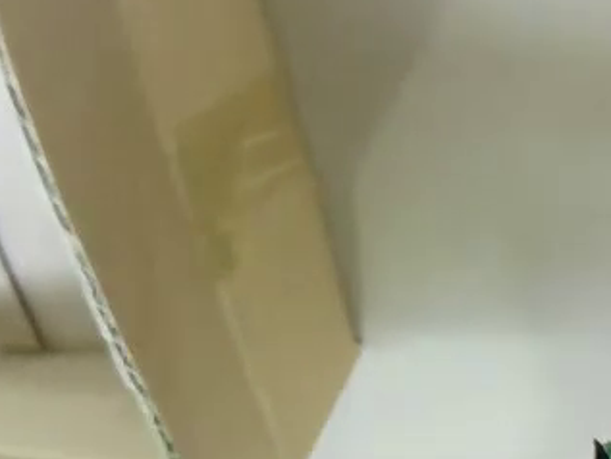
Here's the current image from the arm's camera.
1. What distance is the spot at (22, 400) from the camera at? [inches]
About 15.3 in.
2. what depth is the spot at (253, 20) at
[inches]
About 11.3 in.
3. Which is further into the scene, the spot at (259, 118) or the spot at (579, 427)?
The spot at (579, 427).
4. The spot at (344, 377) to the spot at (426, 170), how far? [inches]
About 4.4 in.
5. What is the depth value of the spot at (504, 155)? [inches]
About 11.4 in.
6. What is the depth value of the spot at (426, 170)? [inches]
About 12.0 in.
